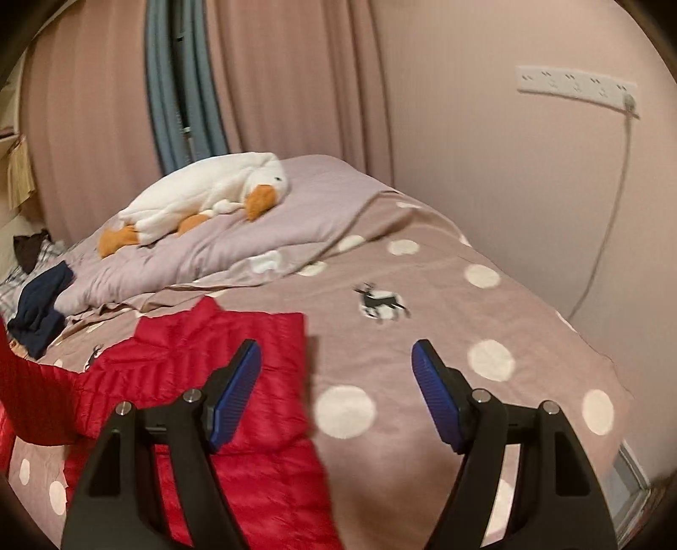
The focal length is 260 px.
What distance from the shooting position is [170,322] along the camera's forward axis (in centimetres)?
38.5

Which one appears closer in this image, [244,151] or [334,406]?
[334,406]

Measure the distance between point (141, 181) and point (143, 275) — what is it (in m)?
0.961

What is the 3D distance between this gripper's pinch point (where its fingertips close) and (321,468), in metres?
0.162

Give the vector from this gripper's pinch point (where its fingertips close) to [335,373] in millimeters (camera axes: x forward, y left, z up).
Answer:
(184, 5, -82)

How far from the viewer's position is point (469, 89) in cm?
68.2

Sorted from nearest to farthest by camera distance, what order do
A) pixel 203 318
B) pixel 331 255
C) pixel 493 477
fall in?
pixel 493 477 < pixel 203 318 < pixel 331 255

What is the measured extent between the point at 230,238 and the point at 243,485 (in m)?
0.517

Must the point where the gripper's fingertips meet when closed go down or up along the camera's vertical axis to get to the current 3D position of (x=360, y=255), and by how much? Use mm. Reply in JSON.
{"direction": "up", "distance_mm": 85}

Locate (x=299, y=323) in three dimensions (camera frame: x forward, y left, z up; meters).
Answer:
(0.336, 0.051, -0.058)

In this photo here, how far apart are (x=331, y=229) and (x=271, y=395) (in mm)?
413

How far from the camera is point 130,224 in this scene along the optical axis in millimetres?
612

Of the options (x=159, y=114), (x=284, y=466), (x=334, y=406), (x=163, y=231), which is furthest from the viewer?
(x=159, y=114)

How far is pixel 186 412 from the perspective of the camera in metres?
0.064

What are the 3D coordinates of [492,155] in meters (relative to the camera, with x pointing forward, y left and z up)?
(0.738, -0.554, 0.444)

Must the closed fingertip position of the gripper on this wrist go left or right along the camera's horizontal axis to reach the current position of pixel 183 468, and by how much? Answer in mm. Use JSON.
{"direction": "left", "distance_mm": 40}

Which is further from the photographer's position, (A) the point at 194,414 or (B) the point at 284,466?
(B) the point at 284,466

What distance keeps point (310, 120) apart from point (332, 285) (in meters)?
1.077

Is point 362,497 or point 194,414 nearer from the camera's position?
point 194,414

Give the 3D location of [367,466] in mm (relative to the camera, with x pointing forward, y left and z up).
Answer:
(210, -29, -186)

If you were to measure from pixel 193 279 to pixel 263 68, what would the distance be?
111.4cm

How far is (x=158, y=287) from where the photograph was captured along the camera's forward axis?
1.589ft

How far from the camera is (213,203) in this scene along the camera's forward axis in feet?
2.182

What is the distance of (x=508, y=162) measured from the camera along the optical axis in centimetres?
68.3

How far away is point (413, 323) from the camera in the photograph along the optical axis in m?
0.364

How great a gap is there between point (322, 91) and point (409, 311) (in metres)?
1.239

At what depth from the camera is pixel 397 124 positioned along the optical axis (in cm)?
121.9
